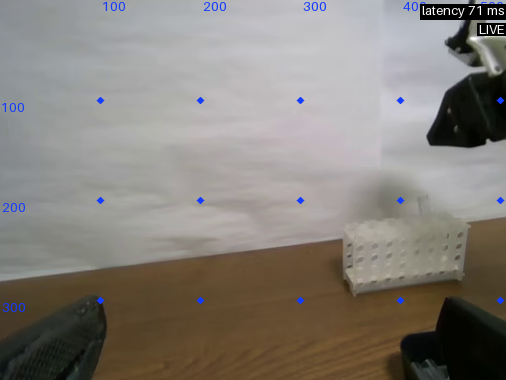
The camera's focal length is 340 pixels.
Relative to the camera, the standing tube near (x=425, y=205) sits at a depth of 26 inches.
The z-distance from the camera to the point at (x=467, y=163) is 26 inches.
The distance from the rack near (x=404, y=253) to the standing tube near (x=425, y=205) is 9 inches.
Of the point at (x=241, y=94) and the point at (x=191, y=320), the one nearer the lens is the point at (x=191, y=320).
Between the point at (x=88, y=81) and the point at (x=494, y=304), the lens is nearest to the point at (x=494, y=304).
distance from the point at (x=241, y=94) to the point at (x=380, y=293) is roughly 15 inches
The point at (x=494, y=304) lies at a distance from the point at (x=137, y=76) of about 25 inches.
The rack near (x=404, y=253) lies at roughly 20 inches from the camera.
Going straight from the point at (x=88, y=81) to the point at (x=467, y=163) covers 28 inches.
